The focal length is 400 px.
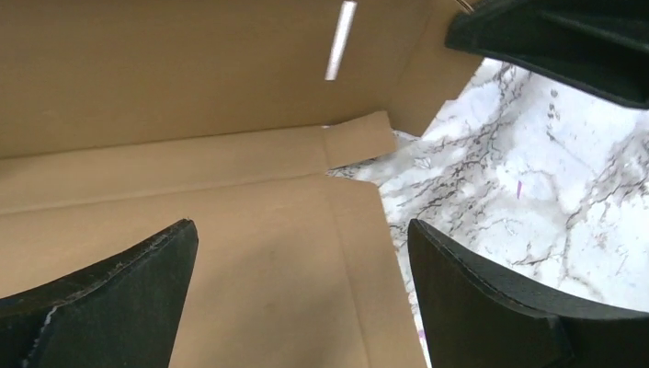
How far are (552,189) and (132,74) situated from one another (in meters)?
0.251

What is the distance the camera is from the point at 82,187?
203 mm

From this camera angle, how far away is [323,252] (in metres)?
0.218

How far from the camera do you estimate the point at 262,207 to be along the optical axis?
0.717ft

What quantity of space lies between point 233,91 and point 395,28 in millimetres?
80

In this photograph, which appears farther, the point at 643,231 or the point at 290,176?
the point at 643,231

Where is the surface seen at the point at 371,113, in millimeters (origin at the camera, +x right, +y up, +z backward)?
(28, 42, -235)

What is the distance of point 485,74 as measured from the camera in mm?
277

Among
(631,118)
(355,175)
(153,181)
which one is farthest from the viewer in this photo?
(631,118)

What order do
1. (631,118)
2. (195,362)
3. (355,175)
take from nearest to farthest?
1. (195,362)
2. (355,175)
3. (631,118)

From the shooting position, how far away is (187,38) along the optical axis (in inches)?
6.08

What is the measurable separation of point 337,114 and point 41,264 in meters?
0.170

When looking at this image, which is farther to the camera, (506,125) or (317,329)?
(506,125)

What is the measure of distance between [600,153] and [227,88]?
254 millimetres

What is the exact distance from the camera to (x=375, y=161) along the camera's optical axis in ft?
0.787

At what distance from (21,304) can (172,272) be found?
0.052 m

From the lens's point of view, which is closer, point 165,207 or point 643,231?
point 165,207

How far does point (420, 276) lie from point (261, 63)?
112 mm

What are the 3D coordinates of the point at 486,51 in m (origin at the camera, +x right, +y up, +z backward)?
(0.068, 0.056, -0.167)

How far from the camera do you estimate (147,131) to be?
206 mm

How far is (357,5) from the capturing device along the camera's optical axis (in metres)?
0.157

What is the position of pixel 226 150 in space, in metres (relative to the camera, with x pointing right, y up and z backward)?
(-0.055, 0.019, -0.224)

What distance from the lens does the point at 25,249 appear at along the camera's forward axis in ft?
0.623
